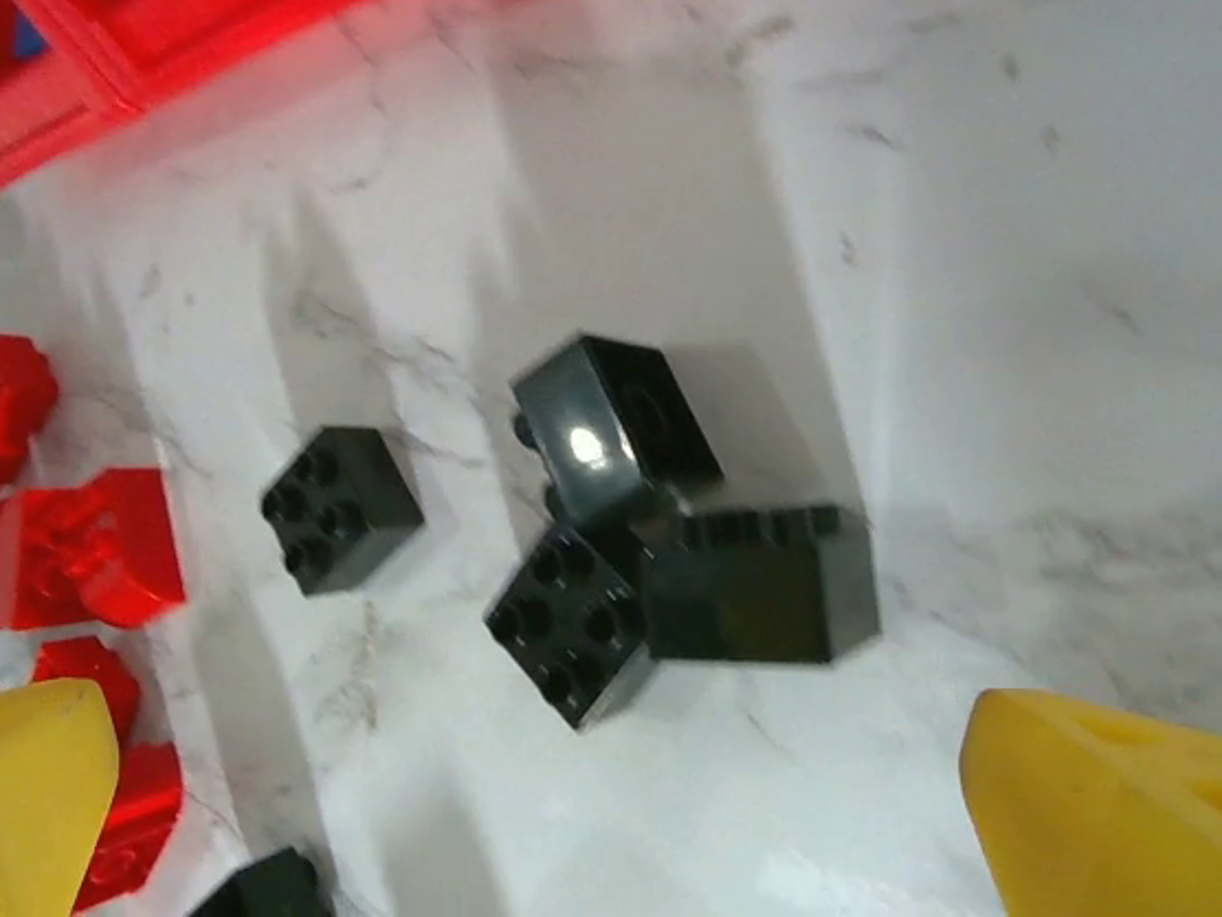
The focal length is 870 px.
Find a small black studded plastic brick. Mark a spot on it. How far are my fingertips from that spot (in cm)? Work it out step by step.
Where the fingertips would meet: pixel (539, 730), depth ~ 9.3 cm
Small black studded plastic brick: pixel (341, 509), depth ~ 20.8 cm
Forward = object depth - fingertip depth = 20.8 - 9.3 = 11.5 cm
Right of the fingertips ~ -4.7 cm
Down from the fingertips ~ -0.9 cm
Distance = sqrt(forward**2 + right**2 + down**2) = sqrt(11.5**2 + (-4.7)**2 + (-0.9)**2) = 12.5 cm
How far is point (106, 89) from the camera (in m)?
0.257
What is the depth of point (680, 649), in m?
0.144
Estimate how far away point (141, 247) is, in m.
0.309
